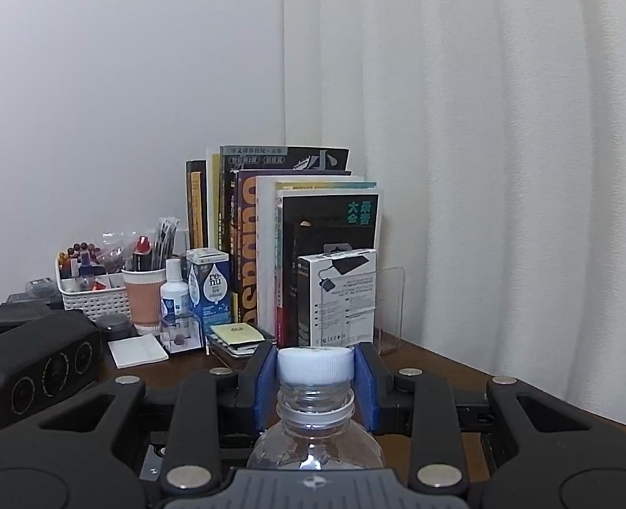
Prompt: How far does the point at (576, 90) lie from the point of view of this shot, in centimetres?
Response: 41.5cm

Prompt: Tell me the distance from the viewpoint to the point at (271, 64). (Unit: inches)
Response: 35.7in

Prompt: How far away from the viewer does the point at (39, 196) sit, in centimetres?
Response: 69.8cm

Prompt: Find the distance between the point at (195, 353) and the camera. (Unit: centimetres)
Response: 60.4cm

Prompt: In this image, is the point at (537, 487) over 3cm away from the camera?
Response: yes

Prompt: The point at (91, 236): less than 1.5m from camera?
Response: yes

